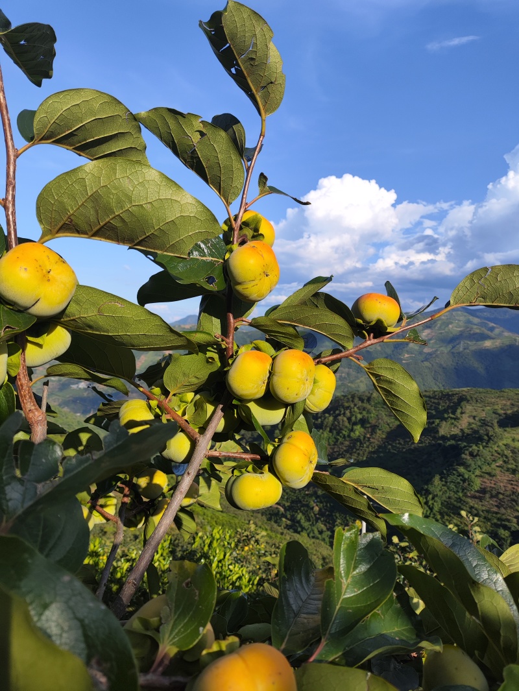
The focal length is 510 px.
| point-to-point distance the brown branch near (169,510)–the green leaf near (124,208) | 26.3 centimeters |
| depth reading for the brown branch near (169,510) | 45.0 centimeters |
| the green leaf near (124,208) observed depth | 41.2 centimeters |
